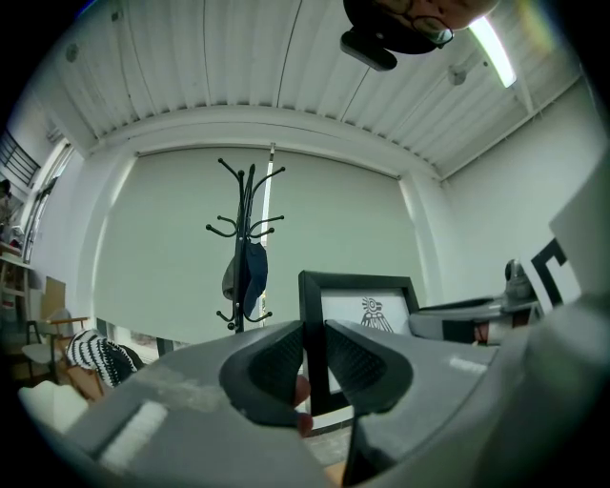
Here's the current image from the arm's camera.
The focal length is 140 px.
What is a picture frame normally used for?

A picture frame is normally used to display and protect a picture, such as a print or a photograph.

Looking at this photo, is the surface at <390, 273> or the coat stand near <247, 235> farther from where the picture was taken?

the surface at <390, 273>

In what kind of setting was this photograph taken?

The photograph was taken indoors, in a room with white walls and a ribbed white ceiling.

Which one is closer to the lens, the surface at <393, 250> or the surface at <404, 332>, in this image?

the surface at <404, 332>

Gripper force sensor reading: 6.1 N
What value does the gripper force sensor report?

The gripper force sensor reports a value of 6.1 N.

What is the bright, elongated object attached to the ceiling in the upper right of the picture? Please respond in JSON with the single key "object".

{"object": "ceiling light"}

